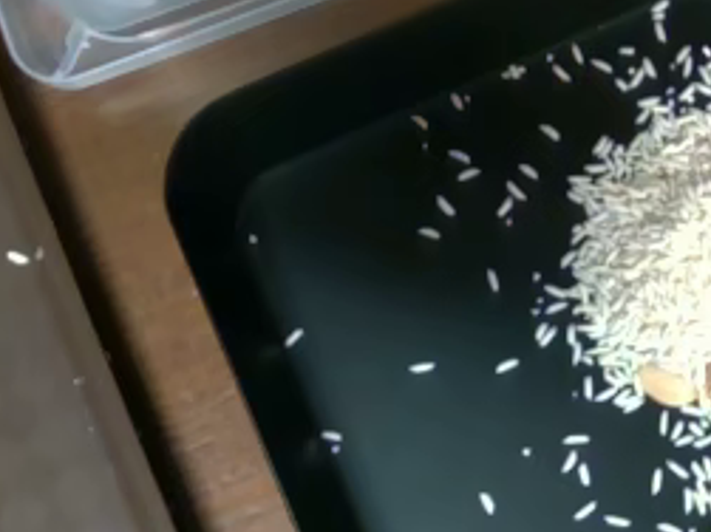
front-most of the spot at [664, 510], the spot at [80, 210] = The spot at [664, 510]
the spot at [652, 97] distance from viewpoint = 26.6cm
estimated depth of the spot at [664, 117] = 26.5cm
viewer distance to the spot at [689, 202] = 25.8cm
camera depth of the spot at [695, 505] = 24.5cm
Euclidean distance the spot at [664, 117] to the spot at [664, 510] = 11.2cm
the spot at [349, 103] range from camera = 26.8cm
